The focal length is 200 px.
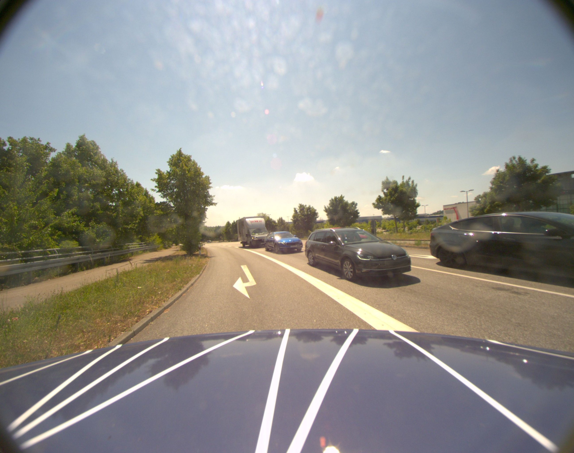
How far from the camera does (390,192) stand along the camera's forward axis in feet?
89.8

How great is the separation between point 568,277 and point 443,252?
245 centimetres

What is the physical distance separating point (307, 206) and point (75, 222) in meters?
42.7

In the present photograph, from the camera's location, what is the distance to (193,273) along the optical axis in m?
8.35

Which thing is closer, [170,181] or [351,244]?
[351,244]

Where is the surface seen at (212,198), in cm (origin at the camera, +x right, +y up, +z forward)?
(-628, 256, 1679)

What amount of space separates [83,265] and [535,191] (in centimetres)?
3644

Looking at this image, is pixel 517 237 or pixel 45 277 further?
pixel 45 277

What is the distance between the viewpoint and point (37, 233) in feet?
28.5

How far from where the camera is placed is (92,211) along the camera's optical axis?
11.9 meters

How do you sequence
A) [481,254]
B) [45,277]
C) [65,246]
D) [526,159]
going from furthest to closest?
[526,159], [65,246], [45,277], [481,254]

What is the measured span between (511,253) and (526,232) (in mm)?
1359

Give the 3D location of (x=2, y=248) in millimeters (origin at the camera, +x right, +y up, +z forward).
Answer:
(-10243, -724, 7241)

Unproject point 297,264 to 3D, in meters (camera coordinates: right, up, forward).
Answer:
(0.47, -1.67, 9.53)

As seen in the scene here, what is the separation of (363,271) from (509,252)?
3436 mm

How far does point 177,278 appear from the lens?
23.1 ft

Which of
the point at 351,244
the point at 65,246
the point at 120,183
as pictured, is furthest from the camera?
the point at 120,183

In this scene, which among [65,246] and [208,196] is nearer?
[65,246]

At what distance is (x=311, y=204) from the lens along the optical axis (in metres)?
50.1

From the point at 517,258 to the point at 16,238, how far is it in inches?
608

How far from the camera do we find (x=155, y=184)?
14470mm

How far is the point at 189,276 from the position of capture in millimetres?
7603

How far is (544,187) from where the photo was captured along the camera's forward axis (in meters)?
20.5
